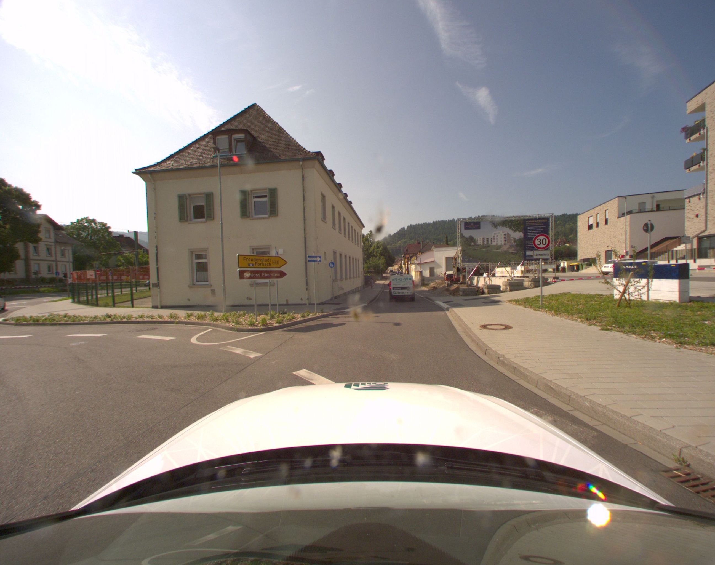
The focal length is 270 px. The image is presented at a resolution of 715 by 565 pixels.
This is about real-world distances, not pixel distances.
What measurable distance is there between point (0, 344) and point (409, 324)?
38.7 feet

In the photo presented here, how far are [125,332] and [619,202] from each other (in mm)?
58219

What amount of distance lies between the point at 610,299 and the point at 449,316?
5402 mm

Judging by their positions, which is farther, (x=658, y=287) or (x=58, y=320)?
(x=58, y=320)

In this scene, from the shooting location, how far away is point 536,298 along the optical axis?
38.9 feet

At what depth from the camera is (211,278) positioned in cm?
1695

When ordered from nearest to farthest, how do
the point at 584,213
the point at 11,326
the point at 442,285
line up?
the point at 11,326 < the point at 442,285 < the point at 584,213

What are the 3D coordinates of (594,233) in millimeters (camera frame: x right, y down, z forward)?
(42101, -8524, 48664)

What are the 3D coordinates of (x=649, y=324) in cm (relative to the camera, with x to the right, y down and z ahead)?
(620, 94, 578)

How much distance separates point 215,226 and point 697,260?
37403mm

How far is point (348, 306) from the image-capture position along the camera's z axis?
1524cm

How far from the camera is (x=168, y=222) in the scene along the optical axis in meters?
17.2

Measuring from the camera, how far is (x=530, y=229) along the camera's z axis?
19.2 m

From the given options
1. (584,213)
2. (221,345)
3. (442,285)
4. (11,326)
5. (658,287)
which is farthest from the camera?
(584,213)

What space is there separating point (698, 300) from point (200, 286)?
22.3 m

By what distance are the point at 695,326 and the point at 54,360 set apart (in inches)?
512

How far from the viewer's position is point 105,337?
26.3 feet

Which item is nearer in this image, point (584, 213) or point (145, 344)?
point (145, 344)

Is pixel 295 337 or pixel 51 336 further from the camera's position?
pixel 51 336

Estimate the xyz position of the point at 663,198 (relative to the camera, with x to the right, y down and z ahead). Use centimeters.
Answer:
(4362, -1181, 3873)

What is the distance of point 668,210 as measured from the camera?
36.3 m

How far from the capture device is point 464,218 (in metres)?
19.9

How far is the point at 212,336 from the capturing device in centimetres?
781
